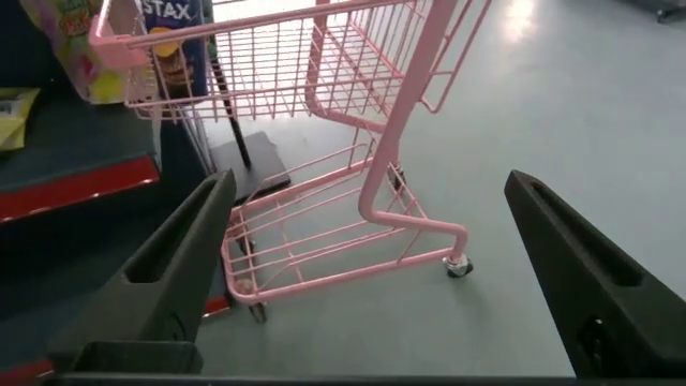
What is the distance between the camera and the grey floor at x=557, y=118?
Somewhere near 1.47 m.
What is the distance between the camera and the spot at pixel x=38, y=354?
Somewhere near 0.75 m.
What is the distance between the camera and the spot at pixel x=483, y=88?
Somewhere near 1.61 m.
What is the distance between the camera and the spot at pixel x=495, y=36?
Somewhere near 1.93 m.
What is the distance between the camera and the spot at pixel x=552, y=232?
Somewhere near 0.09 m.
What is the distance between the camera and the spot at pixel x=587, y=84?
Somewhere near 1.64 m.
